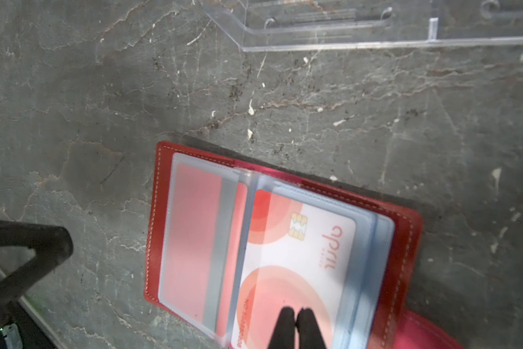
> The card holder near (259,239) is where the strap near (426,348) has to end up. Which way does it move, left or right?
left
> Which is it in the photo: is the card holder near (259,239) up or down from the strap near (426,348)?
up
